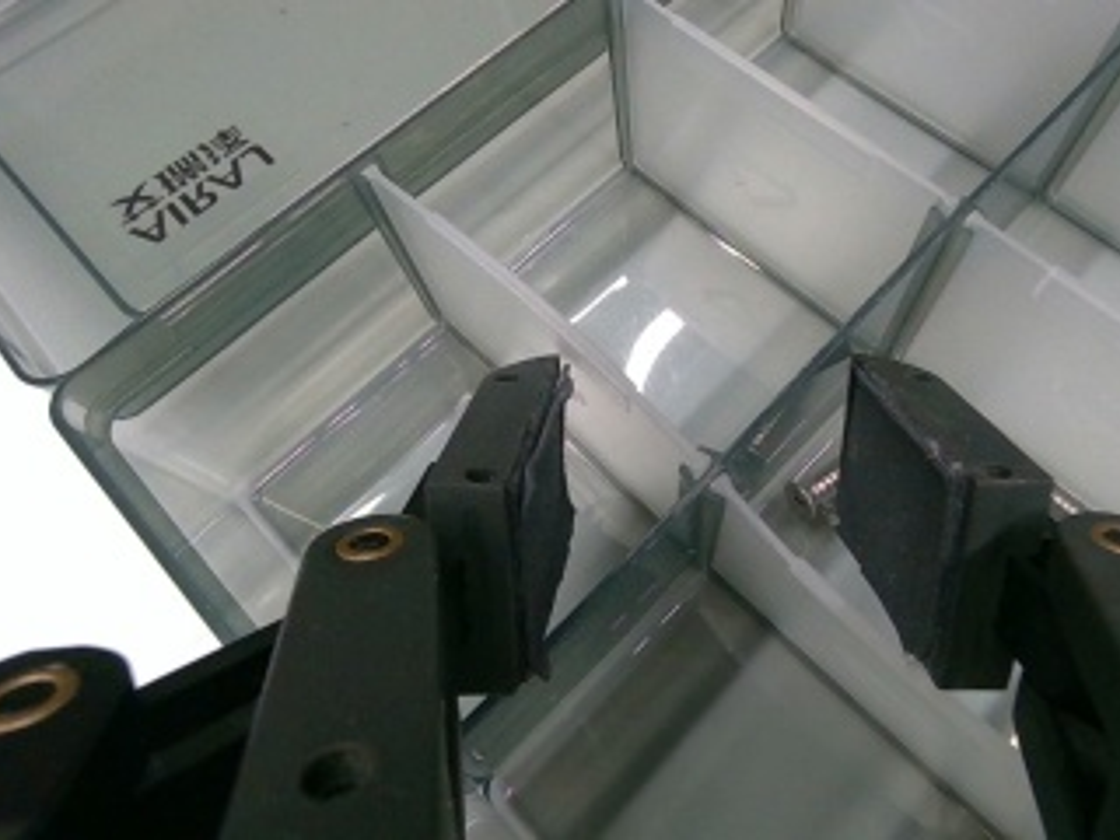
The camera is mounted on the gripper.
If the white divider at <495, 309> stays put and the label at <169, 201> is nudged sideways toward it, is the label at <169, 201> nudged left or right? right
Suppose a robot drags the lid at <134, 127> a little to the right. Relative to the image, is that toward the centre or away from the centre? toward the centre
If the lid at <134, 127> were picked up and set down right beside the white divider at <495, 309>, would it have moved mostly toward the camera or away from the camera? toward the camera
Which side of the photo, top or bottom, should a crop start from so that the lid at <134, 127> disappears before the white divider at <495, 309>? top
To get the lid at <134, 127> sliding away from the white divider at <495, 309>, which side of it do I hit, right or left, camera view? right
